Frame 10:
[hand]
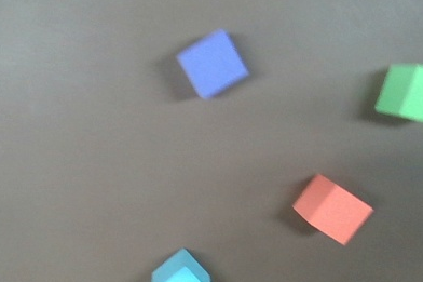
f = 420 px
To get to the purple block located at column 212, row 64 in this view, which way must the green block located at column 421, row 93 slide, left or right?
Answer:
Left.
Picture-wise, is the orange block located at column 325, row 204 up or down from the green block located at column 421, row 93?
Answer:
Down.
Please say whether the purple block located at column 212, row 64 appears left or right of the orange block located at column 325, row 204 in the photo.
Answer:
Left.
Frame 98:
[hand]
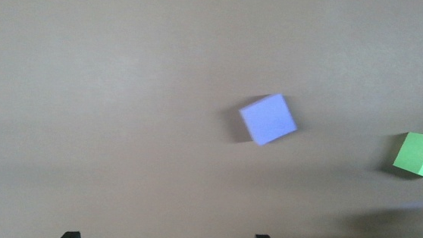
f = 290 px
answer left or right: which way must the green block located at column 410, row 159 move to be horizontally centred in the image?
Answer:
Left.
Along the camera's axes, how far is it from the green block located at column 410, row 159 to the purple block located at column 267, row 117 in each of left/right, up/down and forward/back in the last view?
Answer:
Left 0.229 metres, up 0.063 metres and back 0.020 metres.
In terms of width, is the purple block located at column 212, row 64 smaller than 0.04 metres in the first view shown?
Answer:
No.
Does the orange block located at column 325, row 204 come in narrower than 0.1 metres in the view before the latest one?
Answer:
Yes.
